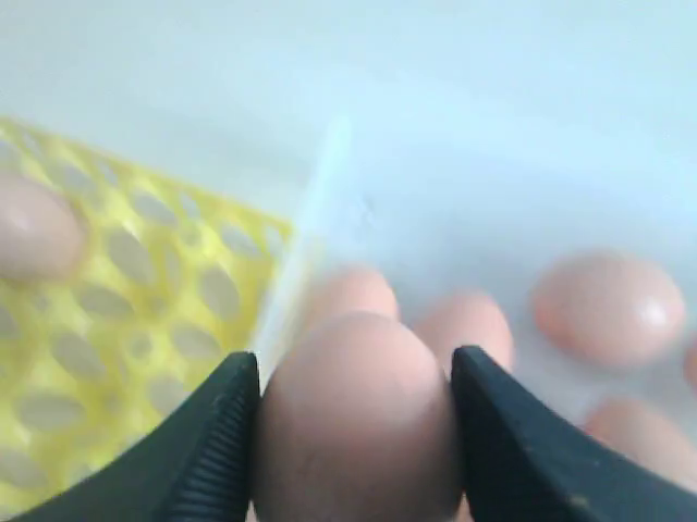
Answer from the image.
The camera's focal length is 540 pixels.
1. How far away does the spot at (x=442, y=327) sit from the point where this was shot? Round it.
The camera is separated from the spot at (x=442, y=327) by 22 cm.
2. Measure the spot at (x=576, y=328) to the spot at (x=310, y=234), straight line. Round it.
The distance from the spot at (x=576, y=328) to the spot at (x=310, y=234) is 13 cm.
3. Can you tell if the spot at (x=27, y=365) is more than 9.4 cm away from the camera? True or false?
True.
4. Say the depth of the spot at (x=545, y=75). Round it.
The spot at (x=545, y=75) has a depth from the camera of 31 cm.
